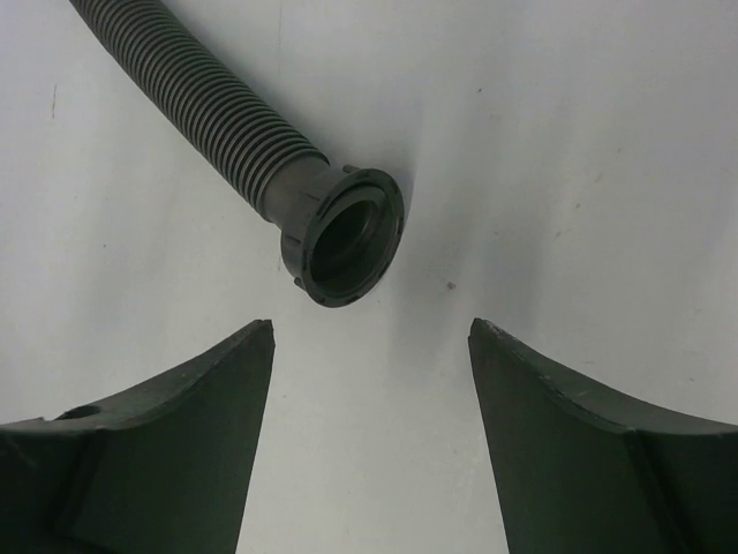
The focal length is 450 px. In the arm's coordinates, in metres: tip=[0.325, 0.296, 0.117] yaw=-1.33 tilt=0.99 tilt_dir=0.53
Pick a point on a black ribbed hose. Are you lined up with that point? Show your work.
Black ribbed hose: pixel (354, 202)
Going straight down, the gripper lands at: (441, 310)
Offset right in the picture ≈ -0.032 m
Offset up in the picture ≈ 0.053 m
Picture right, in the arm's axes = (cos(yaw), sin(yaw)) = (cos(-1.33), sin(-1.33)) = (0.238, -0.971)
Picture up, in the arm's axes = (-sin(yaw), cos(yaw)) = (0.971, 0.238)
Move = offset right × picture right + offset up × picture up = -0.032 × (0.238, -0.971) + 0.053 × (0.971, 0.238) = (0.044, 0.044) m
Target = tip + move = (0.325, 0.296) + (0.044, 0.044) = (0.369, 0.340) m
Distance to move = √(0.044² + 0.044²) = 0.062 m
Lined up (within 0.02 m)? 0.062 ≥ 0.02, so no
